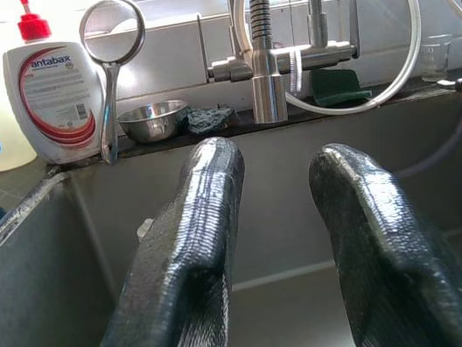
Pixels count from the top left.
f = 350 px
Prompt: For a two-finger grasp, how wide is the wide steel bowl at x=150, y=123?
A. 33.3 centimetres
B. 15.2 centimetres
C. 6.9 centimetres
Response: C.

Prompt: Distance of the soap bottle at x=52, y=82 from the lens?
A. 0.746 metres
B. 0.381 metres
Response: B.

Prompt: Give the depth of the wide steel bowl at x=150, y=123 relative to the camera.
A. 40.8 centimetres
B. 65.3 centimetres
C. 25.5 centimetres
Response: A.

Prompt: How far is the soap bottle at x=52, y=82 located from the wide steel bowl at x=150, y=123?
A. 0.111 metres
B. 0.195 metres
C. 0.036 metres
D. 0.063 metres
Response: A.

